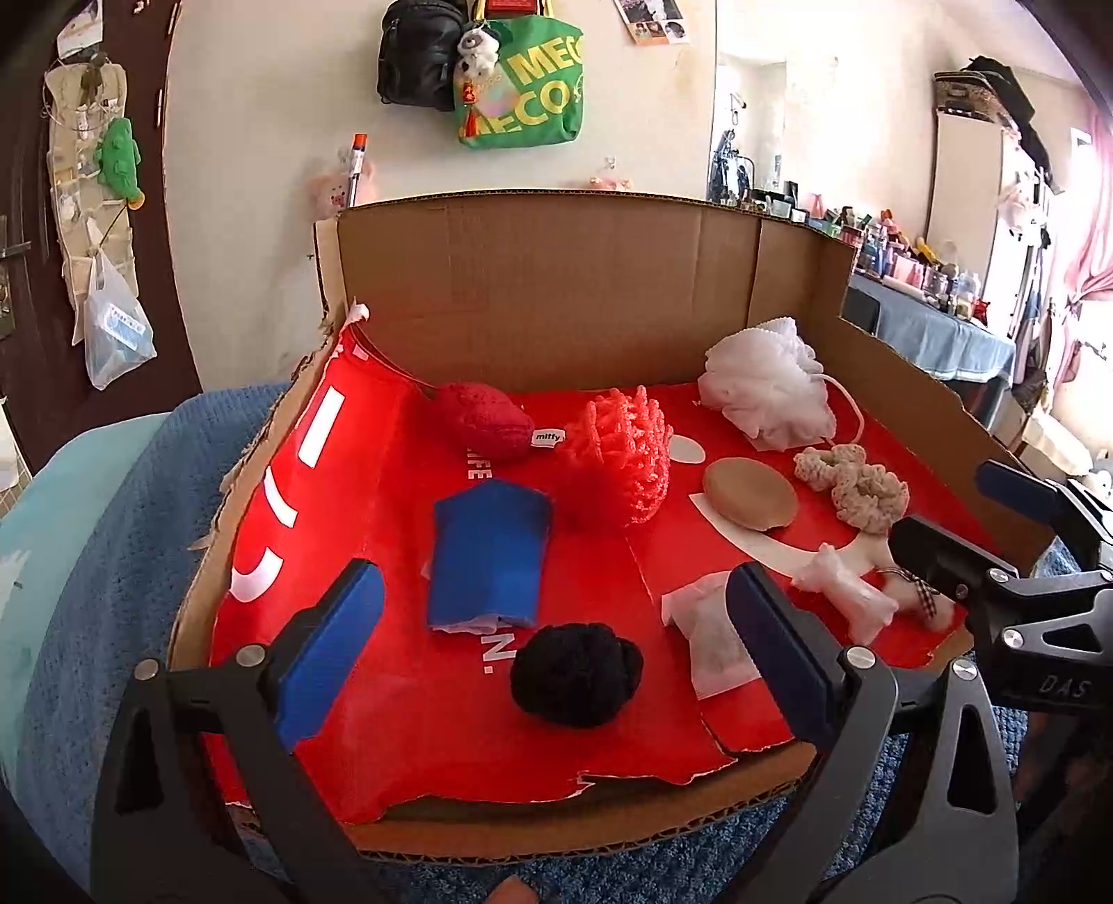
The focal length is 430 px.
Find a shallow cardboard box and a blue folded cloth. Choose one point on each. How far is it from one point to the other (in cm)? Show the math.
Shallow cardboard box: pixel (556, 279), depth ≈ 25.1 cm
Blue folded cloth: pixel (490, 553), depth ≈ 15.8 cm
Difference in the image plane ≈ 14.5 cm
Depth difference = 25.1 − 15.8 = 9.3 cm
Straight-line distance = √(difference in the image plane² + depth difference²) = √(14.5² + 9.3²) = 17.2 cm
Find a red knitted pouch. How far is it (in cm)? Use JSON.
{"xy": [483, 418], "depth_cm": 21.7}
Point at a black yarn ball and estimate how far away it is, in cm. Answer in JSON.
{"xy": [575, 676], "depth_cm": 10.6}
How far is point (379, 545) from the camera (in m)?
0.161
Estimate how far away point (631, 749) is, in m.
0.103
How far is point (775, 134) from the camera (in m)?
1.016
